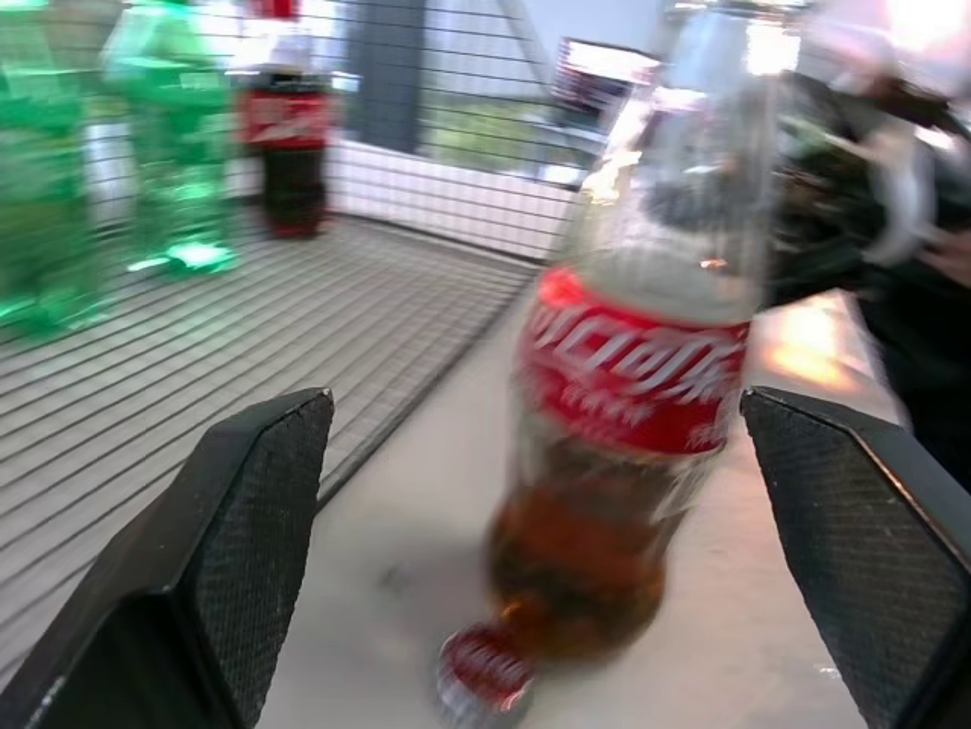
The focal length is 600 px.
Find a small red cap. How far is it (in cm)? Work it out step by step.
Location: (483, 669)
Edge pixels: (437, 675), (533, 675)
Apparent size = 533 - 437 = 96 px
Real size ≈ 2.6 cm
Distance = focal length · real size / apparent size = 600 · 2.6 / 96 = 16.2 cm
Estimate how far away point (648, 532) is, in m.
0.154
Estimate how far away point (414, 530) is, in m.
0.204
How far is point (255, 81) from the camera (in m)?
0.376
